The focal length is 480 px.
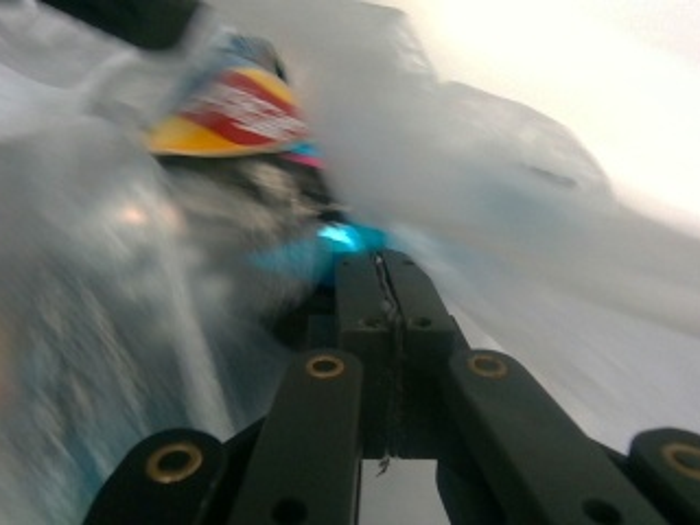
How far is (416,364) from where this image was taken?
3.31 inches

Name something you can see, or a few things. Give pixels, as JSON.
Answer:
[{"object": "film", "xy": [482, 219]}]

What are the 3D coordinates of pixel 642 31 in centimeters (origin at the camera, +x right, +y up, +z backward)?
(14.8, 11.8, -24.5)

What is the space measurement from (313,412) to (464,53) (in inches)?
9.23

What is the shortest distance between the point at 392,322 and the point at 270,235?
0.097 meters

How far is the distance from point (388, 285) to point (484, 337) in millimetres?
93

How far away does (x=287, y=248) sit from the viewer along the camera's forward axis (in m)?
0.172

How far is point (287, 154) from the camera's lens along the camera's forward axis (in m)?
0.182

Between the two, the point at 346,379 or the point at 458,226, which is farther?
the point at 458,226

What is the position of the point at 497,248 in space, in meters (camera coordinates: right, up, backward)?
(0.062, 0.006, -0.203)

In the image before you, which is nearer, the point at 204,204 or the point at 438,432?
the point at 438,432

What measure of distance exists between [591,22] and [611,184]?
99 mm

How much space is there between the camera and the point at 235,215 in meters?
0.177

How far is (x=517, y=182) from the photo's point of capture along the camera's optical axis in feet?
0.706

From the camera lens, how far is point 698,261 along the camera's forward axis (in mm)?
196

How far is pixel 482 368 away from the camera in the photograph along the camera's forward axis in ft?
0.247

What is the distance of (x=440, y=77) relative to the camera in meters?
0.242
